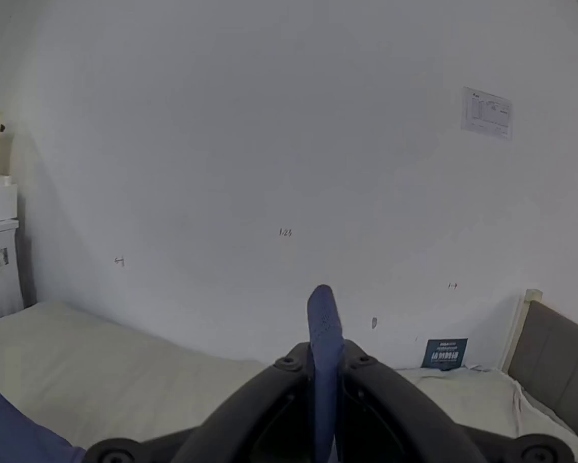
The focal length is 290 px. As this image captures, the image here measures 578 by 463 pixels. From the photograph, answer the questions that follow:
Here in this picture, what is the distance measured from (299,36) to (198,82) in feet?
1.235

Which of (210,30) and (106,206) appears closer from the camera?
(210,30)

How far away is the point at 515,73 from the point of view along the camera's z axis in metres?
0.756

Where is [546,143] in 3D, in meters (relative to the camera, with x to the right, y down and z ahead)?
(0.998, -0.341, 0.782)

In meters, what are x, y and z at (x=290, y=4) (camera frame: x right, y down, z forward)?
(-0.023, -0.796, 0.811)

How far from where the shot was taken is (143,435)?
0.527 meters

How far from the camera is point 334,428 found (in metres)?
0.087

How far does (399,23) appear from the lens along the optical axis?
0.786 metres

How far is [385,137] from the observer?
0.853 metres

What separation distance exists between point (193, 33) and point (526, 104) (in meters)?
1.286

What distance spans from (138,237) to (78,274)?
397 millimetres

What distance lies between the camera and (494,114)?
2.612 ft

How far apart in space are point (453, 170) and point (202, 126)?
2.815 feet

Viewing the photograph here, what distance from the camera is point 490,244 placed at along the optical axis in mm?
864

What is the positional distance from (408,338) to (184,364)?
783 millimetres

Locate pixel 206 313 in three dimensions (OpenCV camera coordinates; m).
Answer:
(-0.299, 0.290, 0.988)

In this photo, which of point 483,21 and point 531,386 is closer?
point 531,386

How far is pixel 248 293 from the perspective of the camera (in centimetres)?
96.4

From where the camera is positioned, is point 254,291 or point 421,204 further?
point 254,291

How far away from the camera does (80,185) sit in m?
0.982

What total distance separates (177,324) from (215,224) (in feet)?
1.354
